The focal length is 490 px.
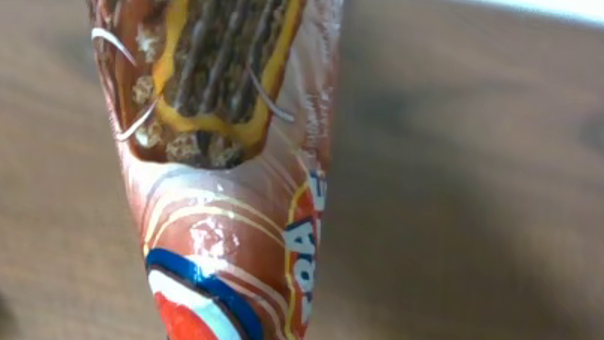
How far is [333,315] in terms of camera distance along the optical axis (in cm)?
25.9

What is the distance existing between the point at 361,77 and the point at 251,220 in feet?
0.877

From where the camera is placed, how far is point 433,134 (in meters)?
0.313

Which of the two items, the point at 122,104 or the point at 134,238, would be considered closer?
the point at 122,104

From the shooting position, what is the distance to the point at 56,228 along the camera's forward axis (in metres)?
0.246

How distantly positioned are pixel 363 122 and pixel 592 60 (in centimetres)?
17.1

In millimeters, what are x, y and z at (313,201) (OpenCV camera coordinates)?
(2, 5, 73)

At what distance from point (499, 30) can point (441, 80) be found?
0.063 meters

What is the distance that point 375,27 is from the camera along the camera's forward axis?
0.337 m

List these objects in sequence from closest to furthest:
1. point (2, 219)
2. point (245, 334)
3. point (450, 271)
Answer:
point (245, 334), point (2, 219), point (450, 271)

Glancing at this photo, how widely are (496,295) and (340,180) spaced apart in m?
0.105

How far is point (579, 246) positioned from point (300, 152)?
0.934 feet

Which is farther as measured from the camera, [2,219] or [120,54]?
[2,219]

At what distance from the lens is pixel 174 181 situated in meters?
0.064

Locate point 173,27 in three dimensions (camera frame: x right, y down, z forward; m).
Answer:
(-0.018, -0.019, 0.065)

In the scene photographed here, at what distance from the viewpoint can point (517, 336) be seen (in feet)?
0.899

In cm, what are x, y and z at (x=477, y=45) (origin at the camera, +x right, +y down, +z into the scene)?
(11.5, -8.3, 34.6)

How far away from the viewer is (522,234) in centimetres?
29.8

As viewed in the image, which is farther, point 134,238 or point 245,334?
point 134,238

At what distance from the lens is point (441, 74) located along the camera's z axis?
33.2cm

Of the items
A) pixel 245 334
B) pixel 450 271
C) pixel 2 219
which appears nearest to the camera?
pixel 245 334

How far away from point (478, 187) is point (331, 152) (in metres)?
0.089

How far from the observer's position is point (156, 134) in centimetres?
6.5
